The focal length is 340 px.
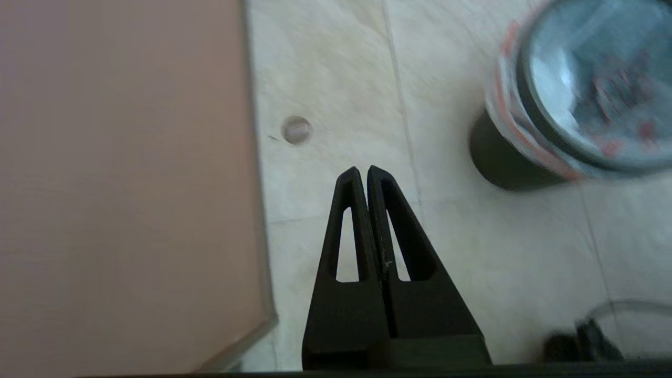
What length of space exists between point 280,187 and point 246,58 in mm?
276

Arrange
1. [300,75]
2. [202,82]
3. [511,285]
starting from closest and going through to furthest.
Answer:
[202,82]
[511,285]
[300,75]

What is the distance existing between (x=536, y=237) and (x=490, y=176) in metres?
0.142

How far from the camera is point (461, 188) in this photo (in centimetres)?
64.9

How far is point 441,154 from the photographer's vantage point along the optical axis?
0.665 m

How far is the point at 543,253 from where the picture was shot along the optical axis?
0.622 m

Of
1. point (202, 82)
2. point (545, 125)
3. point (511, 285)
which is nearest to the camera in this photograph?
point (545, 125)

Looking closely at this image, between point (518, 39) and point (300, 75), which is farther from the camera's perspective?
point (300, 75)

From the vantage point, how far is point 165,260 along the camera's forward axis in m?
0.363

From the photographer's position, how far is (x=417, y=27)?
735mm

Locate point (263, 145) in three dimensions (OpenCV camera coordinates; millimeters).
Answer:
(-147, -98, 690)

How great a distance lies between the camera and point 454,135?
2.198 feet

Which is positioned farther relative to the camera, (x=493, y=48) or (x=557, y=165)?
(x=493, y=48)

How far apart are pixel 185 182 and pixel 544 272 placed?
61.5cm

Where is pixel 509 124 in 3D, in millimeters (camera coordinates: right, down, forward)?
(231, -92, 453)

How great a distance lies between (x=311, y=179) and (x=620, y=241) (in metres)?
0.591

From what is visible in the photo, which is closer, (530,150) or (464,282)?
(530,150)

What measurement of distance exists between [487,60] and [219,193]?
59.2 centimetres

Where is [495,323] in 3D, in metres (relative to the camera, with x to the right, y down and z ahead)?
(0.282, 0.230, 0.600)

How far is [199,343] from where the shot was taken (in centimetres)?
36.6

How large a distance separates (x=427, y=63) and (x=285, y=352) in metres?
0.634

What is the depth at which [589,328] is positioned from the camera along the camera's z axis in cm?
41.7

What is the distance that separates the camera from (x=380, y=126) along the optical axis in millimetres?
688
